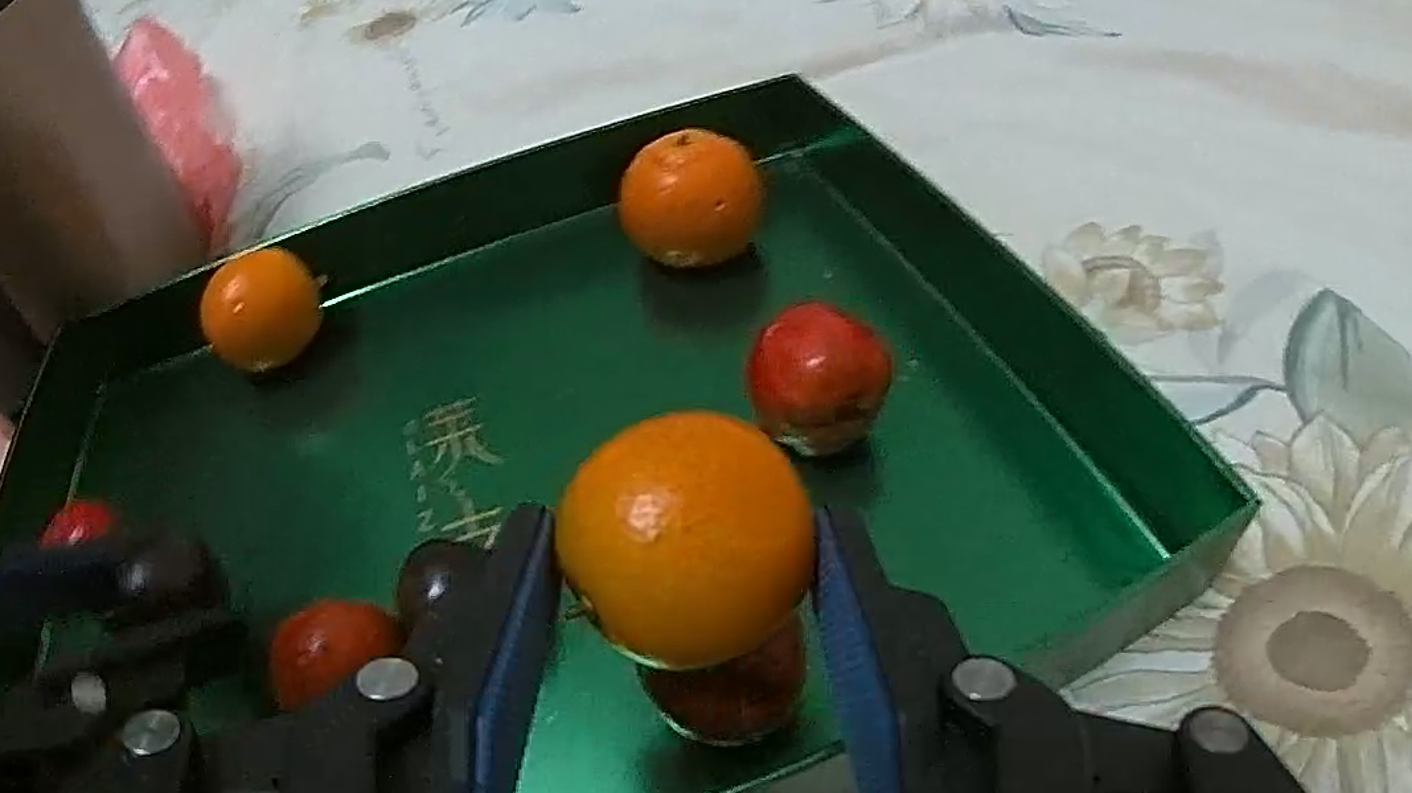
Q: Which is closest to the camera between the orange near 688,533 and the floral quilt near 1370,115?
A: Looks like the orange.
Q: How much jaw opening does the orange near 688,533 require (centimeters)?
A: Close to 3.4 centimeters.
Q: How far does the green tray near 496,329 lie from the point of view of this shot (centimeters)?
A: I'd estimate 24.9 centimeters.
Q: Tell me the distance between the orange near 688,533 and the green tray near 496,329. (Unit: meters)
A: I get 0.160 meters.
